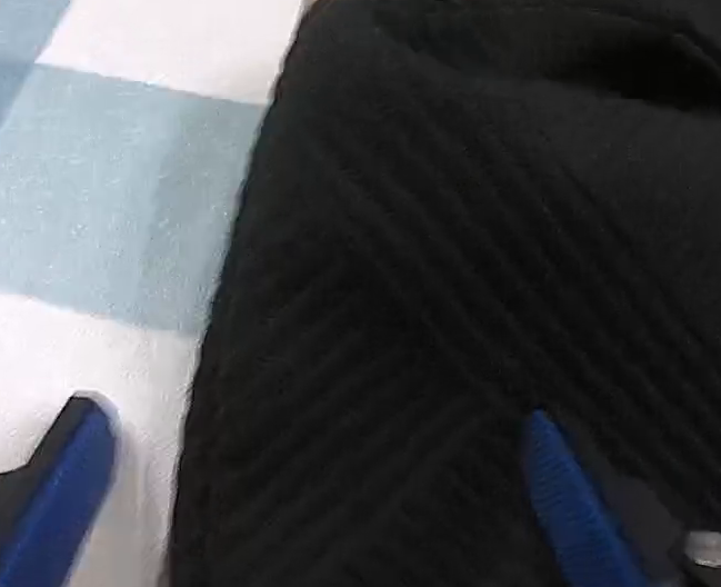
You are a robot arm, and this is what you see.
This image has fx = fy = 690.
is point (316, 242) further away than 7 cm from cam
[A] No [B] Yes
B
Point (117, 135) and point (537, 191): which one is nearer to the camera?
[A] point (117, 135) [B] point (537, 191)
B
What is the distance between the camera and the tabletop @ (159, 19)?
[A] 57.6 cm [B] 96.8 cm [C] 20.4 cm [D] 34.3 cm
C
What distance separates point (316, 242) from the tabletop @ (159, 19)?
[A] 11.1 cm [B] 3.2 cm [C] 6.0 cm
A
